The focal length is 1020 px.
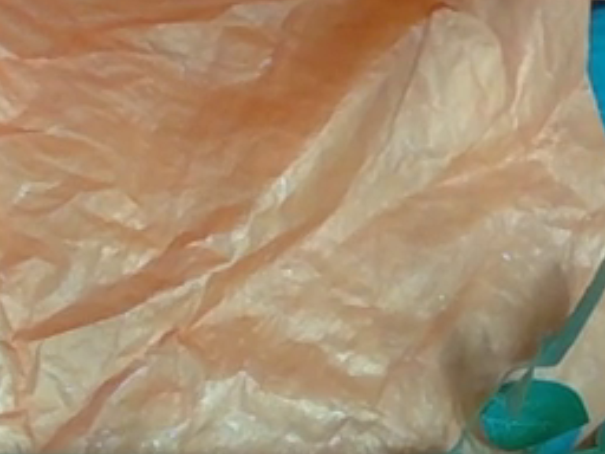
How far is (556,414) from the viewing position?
14.70 inches

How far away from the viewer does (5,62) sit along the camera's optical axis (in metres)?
0.36

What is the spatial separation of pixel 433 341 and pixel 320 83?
103 mm

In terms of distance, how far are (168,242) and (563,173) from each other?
16.1 centimetres

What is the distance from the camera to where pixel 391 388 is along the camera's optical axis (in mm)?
372

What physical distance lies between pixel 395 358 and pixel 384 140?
80 mm

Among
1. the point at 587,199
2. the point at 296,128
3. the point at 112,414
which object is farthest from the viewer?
the point at 587,199

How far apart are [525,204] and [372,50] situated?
8.7 cm

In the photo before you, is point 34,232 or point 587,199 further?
point 587,199

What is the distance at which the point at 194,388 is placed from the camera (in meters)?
0.35

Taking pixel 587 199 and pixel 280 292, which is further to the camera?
pixel 587 199

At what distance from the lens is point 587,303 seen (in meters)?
0.38

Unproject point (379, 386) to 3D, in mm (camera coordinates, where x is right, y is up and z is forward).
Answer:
(28, -59, 372)

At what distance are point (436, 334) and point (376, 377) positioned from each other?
1.14 inches

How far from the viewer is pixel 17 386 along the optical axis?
33.6 centimetres

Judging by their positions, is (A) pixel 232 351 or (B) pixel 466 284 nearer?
(A) pixel 232 351

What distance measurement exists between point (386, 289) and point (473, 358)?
42 millimetres

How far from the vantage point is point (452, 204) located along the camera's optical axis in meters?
0.40

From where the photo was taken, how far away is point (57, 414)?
33.8cm

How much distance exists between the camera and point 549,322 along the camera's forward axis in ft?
1.30

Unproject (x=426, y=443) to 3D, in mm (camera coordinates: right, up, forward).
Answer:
(45, -80, 371)

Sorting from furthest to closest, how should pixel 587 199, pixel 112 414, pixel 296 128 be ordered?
pixel 587 199
pixel 296 128
pixel 112 414

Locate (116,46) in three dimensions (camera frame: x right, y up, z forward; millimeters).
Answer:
(-66, 63, 370)
